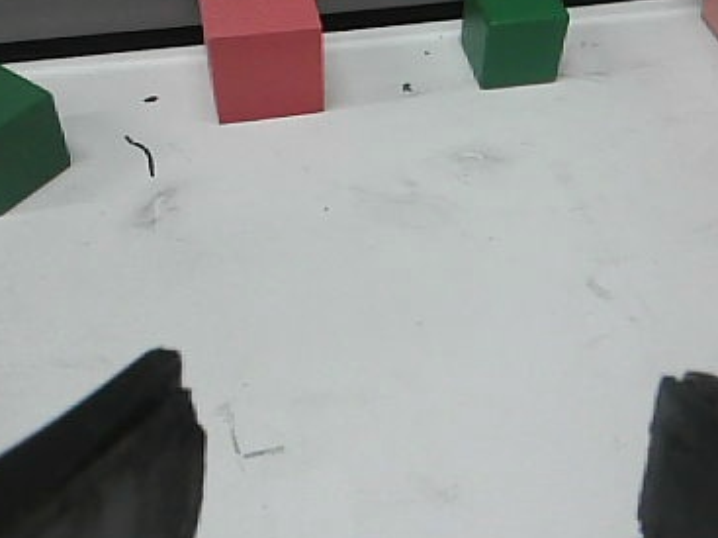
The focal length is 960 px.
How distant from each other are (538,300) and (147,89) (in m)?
0.254

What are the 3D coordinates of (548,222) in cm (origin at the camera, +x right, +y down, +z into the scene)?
(9.9, -2.4, 49.5)

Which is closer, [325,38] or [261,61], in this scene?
[261,61]

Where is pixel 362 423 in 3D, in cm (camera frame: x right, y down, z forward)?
(0.2, 6.6, 41.9)

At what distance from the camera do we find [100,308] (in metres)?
0.457

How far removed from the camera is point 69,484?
0.086 metres

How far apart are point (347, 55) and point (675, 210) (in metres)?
0.216

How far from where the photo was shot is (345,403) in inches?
16.75

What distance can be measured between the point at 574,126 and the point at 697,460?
462 millimetres

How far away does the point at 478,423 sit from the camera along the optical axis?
420 millimetres

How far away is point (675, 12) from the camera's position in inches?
24.05

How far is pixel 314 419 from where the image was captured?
421mm

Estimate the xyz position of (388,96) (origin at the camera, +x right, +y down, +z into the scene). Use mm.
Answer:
(17, -100, 554)

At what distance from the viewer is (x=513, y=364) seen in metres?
0.439

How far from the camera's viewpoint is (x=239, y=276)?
1.540ft

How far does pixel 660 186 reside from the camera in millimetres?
511

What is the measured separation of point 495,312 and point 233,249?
0.434 feet

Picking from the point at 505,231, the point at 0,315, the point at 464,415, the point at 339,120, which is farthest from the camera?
the point at 339,120

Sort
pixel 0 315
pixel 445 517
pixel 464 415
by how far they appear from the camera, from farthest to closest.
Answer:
pixel 0 315
pixel 464 415
pixel 445 517

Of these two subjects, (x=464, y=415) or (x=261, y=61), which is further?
(x=261, y=61)

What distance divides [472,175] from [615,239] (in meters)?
0.084

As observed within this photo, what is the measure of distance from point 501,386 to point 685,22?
0.311 meters
